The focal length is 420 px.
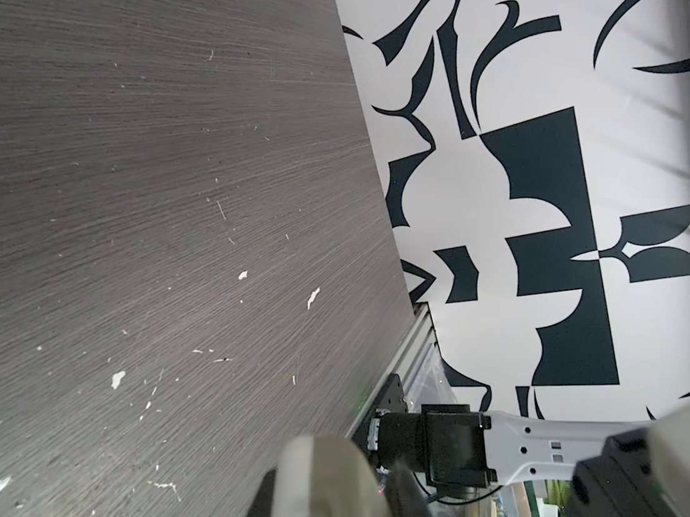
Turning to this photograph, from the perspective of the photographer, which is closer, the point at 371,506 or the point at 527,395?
the point at 371,506

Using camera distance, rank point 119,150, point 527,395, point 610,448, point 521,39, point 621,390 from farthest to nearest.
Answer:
1. point 527,395
2. point 621,390
3. point 521,39
4. point 119,150
5. point 610,448

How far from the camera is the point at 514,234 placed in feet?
2.278

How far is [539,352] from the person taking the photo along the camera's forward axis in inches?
28.87

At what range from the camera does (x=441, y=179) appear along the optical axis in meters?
0.717

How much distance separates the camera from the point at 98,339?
0.833 feet

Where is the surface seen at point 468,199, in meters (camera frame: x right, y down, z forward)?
(0.206, -0.092, 0.709)

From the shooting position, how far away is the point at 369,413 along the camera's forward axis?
0.524 m

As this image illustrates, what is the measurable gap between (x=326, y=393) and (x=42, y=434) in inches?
11.25

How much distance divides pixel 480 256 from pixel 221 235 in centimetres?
50.1

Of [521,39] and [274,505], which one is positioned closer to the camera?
[274,505]

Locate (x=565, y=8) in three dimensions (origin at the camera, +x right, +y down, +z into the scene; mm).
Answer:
(303, -322, 585)

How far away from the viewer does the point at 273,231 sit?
425 mm

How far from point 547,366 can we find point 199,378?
627 millimetres

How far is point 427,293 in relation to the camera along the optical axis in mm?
788

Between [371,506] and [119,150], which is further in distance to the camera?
[119,150]

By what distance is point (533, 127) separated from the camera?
64.1 cm

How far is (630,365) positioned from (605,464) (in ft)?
2.201

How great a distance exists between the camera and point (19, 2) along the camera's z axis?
241mm

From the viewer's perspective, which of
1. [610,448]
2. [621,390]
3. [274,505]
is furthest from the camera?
[621,390]

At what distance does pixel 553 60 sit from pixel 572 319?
375mm

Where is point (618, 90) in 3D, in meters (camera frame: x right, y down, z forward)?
(0.375, -0.215, 0.587)

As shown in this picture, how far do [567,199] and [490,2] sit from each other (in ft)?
0.970
